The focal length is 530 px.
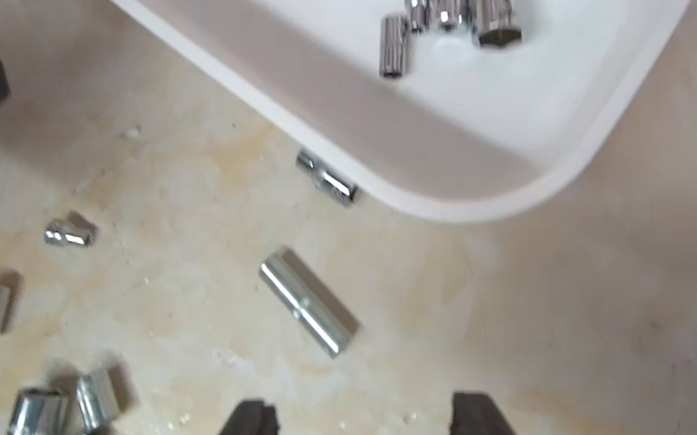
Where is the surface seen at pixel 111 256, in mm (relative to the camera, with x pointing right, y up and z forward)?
(-110, -15, 251)

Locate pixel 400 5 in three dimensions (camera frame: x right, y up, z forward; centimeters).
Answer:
(2.5, 9.5, 24.2)

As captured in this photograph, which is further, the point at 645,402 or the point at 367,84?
the point at 367,84

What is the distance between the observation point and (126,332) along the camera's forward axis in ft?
0.80

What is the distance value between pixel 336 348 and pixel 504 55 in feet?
0.45

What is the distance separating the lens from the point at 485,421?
0.09 metres

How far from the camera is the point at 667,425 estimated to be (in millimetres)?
203

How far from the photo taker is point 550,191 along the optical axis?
157mm

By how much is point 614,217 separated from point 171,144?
0.20 meters

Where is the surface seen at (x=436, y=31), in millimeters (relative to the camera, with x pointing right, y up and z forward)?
(41, 81, 236)

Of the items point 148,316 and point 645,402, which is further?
point 148,316

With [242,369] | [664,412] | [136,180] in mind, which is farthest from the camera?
[136,180]

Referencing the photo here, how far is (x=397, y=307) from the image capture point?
0.739 ft

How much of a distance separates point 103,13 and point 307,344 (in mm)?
194

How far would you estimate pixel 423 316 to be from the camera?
0.731 feet

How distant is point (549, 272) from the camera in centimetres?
21.7

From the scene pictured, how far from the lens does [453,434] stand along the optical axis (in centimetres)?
10.3

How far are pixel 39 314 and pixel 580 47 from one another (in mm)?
268

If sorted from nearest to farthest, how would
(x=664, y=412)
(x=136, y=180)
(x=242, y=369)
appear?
(x=664, y=412) < (x=242, y=369) < (x=136, y=180)

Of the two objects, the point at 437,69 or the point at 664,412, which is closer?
the point at 664,412

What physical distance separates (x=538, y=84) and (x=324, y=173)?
99mm

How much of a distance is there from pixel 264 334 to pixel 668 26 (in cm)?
18.4

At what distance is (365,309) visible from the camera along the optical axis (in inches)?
8.95
